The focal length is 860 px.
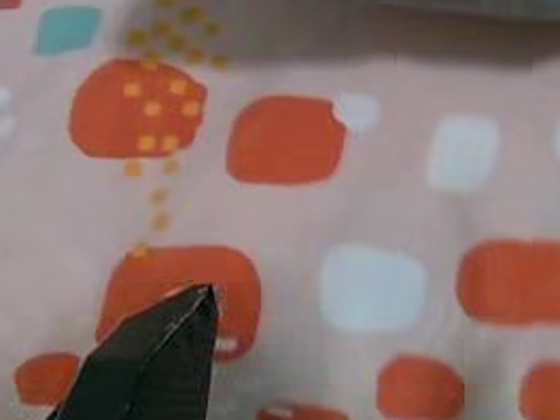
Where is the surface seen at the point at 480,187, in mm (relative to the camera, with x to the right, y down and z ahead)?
(52, -6, 221)

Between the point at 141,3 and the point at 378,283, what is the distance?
0.341ft

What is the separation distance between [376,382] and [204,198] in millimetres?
65

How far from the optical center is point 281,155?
0.756 feet

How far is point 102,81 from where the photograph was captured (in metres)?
0.241

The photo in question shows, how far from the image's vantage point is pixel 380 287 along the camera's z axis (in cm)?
21.7

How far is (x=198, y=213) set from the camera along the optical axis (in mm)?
229

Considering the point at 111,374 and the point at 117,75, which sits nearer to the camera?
the point at 111,374

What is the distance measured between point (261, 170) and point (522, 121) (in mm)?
71

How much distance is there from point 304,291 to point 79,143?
7.2 centimetres

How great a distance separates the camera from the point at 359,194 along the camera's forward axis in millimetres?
228

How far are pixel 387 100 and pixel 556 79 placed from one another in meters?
0.047

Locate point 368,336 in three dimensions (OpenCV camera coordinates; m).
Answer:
(0.022, 0.032, 0.217)

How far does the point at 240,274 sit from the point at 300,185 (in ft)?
0.092

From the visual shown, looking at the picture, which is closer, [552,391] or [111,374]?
[111,374]

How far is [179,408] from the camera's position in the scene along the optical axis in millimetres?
98

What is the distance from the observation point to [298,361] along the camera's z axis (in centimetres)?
22.0

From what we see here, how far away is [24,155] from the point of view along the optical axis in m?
0.239

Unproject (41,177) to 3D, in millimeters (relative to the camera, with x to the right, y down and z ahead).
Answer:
(-62, -9, 237)

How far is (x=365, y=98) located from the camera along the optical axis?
233mm
